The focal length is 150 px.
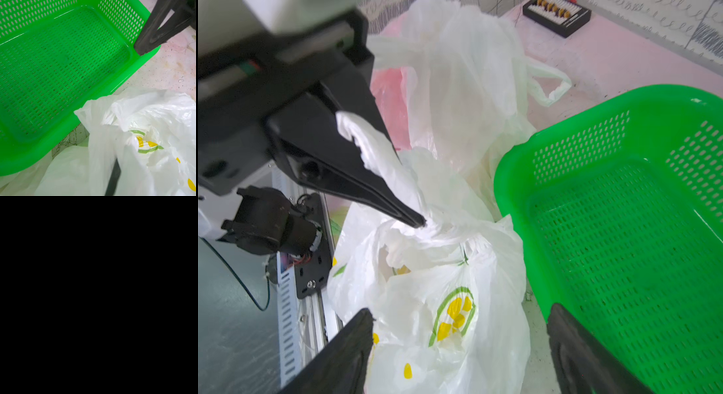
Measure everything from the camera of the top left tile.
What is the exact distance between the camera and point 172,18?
0.121 metres

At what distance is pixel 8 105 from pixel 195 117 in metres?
0.314

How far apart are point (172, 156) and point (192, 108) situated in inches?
2.22

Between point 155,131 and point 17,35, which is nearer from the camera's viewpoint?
point 155,131

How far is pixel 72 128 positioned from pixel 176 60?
1.109ft

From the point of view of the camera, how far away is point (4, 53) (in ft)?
1.134

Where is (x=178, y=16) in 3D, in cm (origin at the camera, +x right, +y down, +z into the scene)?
(7.1, -6.8, 12.0)

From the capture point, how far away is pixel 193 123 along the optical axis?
15.7 cm

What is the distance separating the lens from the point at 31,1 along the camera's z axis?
324mm

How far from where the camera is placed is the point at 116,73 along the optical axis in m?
0.364

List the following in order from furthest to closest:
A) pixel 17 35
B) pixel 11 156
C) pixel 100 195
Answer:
pixel 17 35 → pixel 11 156 → pixel 100 195

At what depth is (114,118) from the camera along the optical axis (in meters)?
0.133

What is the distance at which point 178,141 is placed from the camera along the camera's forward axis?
0.170 metres

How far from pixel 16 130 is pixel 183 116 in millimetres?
281

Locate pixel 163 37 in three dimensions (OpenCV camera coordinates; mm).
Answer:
(56, -49, 120)

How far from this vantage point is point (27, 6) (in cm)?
32.8

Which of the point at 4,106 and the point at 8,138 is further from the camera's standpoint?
the point at 4,106

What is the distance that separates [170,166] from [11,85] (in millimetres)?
309

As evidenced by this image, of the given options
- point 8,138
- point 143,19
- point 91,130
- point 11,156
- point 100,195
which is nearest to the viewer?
point 100,195

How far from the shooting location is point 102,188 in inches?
3.98

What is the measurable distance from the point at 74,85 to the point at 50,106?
61 millimetres

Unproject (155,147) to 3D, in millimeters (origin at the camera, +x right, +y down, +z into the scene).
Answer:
(71, 56, 184)

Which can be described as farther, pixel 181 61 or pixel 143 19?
pixel 181 61
